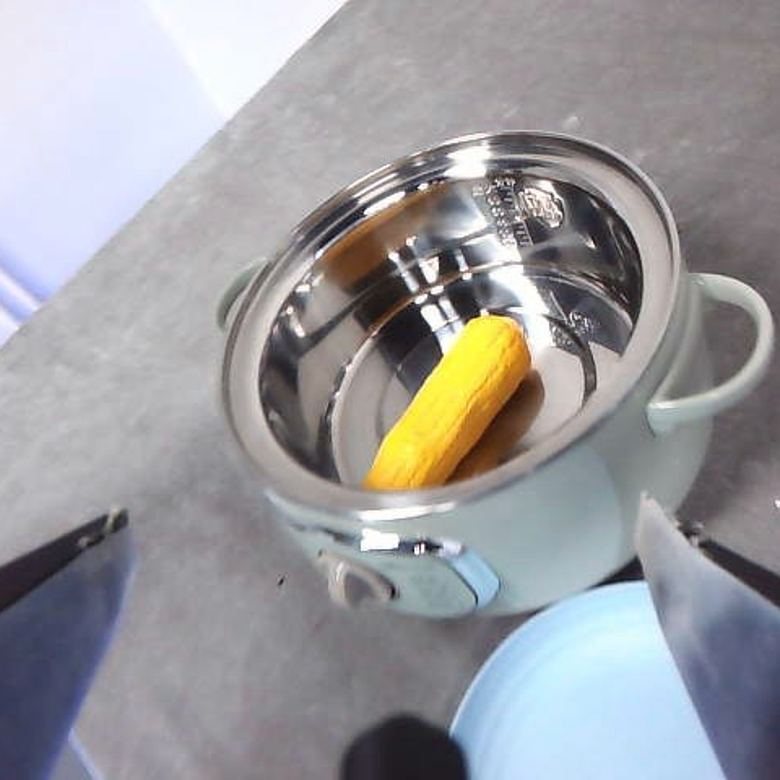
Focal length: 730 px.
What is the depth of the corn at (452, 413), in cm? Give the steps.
Actual size ≈ 4.0 cm
Endpoints: (420, 390), (482, 434)
Size in pixels = √((482 − 420)² + (434 − 390)²) = 76 px
Distance from the camera = focal length × actual size ÷ size in pixels = 730 × 4.0 ÷ 76 = 38.4 cm
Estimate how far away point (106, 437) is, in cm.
61.3
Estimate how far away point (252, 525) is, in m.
0.499
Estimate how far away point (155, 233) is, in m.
0.776
